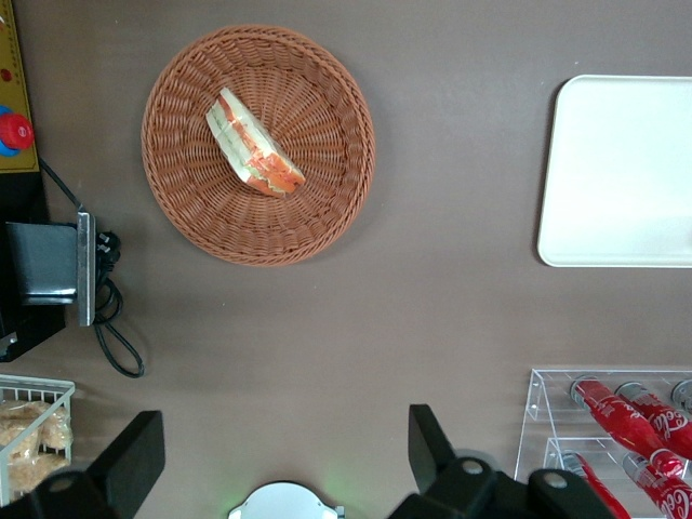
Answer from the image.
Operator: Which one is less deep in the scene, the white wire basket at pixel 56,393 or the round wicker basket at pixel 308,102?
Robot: the round wicker basket
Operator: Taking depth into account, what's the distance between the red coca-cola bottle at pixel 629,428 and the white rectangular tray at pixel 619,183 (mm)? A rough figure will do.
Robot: 341 mm
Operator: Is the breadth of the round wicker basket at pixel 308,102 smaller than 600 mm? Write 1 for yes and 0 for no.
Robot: 1
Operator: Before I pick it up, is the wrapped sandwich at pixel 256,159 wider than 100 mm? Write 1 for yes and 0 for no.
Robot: 0
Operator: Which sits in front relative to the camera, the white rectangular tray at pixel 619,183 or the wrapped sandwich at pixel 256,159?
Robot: the wrapped sandwich
